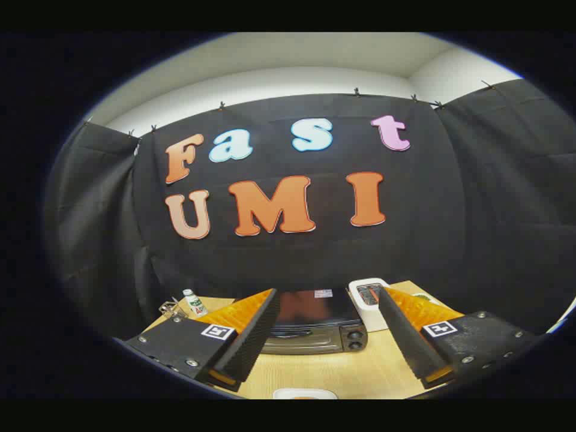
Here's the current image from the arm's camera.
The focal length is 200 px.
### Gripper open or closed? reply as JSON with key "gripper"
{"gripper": "open"}

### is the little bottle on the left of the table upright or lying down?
Upright

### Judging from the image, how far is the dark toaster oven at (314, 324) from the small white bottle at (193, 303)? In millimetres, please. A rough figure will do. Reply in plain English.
Between the dark toaster oven at (314, 324) and the small white bottle at (193, 303), the distance is 491 mm.

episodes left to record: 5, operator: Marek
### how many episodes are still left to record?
There are 5 episodes left to record.

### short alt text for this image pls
Gripper facing a tabletop and lettered black curtain

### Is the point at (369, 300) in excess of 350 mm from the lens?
yes

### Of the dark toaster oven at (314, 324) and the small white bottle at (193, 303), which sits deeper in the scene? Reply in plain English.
Of the pair the dark toaster oven at (314, 324) and the small white bottle at (193, 303), the one farther out is the small white bottle.

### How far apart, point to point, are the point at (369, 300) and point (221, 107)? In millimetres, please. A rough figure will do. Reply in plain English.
Straight-line distance, the point at (369, 300) to point (221, 107): 1285 mm.

